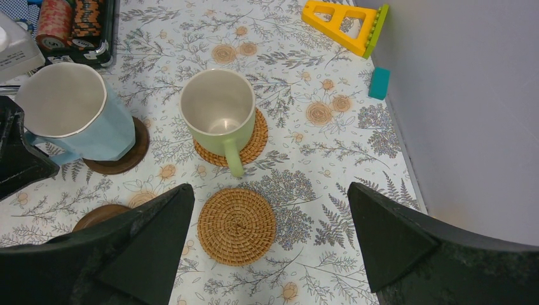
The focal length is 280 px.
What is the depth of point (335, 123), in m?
0.415
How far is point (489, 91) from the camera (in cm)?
29.7
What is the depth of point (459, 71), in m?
0.331
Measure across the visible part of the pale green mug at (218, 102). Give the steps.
Actual size ≈ 9.4 cm
Endpoints: (209, 151), (225, 70)
Apparent size = √((225 - 209)² + (151 - 70)²) = 83 px
